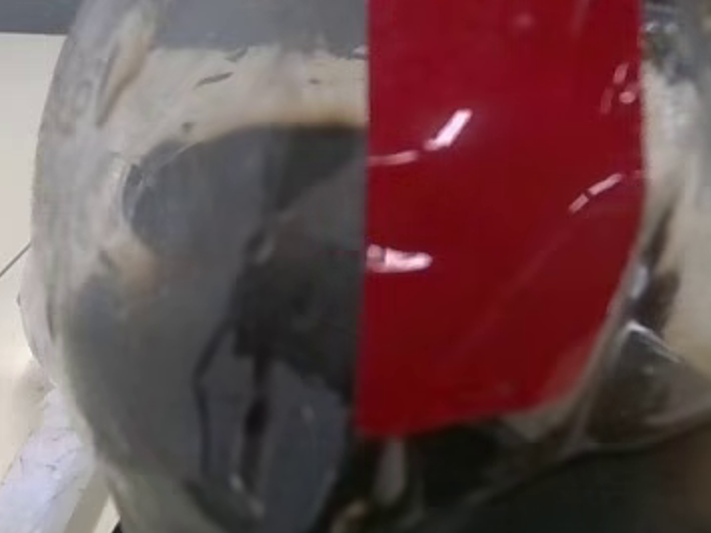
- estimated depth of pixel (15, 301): 0.300 meters
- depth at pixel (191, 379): 0.089 meters
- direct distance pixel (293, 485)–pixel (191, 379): 0.030 meters
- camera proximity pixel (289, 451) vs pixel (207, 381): pixel (289, 451)
